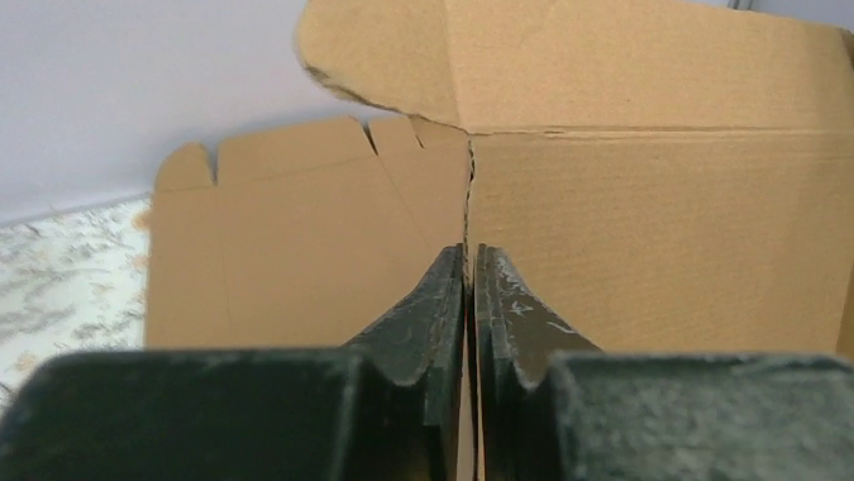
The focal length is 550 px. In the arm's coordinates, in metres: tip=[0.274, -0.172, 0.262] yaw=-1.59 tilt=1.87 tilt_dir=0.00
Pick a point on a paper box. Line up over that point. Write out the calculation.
Paper box: at (655, 210)
Where the gripper would land: below the image
Offset right in the image ~ 0.068 m
Offset up in the image ~ 0.054 m
Image right, in the arm's axes = (cos(yaw), sin(yaw)) = (cos(-1.59), sin(-1.59)) = (-0.019, -1.000)
Image up, in the arm's axes = (-sin(yaw), cos(yaw)) = (1.000, -0.019)
Move = offset right * image right + offset up * image up = 0.068 * (-0.019, -1.000) + 0.054 * (1.000, -0.019) = (0.053, -0.069) m
Target = tip + move = (0.274, -0.172) + (0.053, -0.069) = (0.327, -0.241) m
Length of the move = sqrt(0.053**2 + (-0.069)**2) = 0.087 m
Lined up before the move (within 0.02 m)? 0.087 >= 0.02, so no
